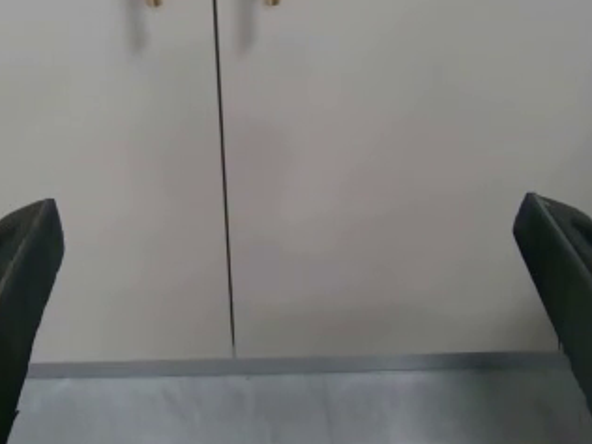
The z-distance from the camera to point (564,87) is 497 mm.
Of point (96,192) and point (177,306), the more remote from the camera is point (177,306).
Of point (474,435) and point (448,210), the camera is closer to point (448,210).
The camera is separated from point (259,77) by 463 mm.
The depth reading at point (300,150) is 514 mm.
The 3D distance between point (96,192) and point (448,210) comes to 319 mm.
